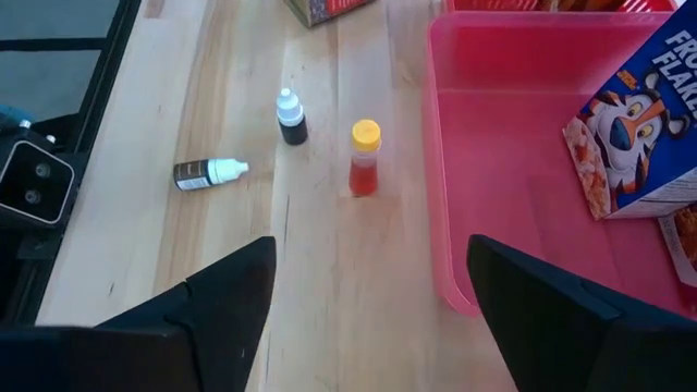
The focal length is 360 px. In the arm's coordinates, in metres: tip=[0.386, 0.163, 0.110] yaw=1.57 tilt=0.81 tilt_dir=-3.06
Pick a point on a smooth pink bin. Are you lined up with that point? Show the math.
Smooth pink bin: at (521, 64)
Going straight down, the gripper lands at: (382, 309)
Error right in the image: about 0.107 m
Error up in the image: about 0.167 m
Image right, in the arm's axes = (cos(yaw), sin(yaw)) = (cos(1.57), sin(1.57)) = (0.001, 1.000)
Image up, in the arm's axes = (-sin(yaw), cos(yaw)) = (-1.000, 0.001)
Move = error right * image right + error up * image up = 0.107 * (0.001, 1.000) + 0.167 * (-1.000, 0.001) = (-0.167, 0.107) m
Goal = tip + move = (0.386, 0.163) + (-0.167, 0.107) = (0.219, 0.270) m
Length of the move = sqrt((-0.167)^2 + 0.107^2) = 0.198 m
Lined up (within 0.02 m)? 0.198 >= 0.02, so no
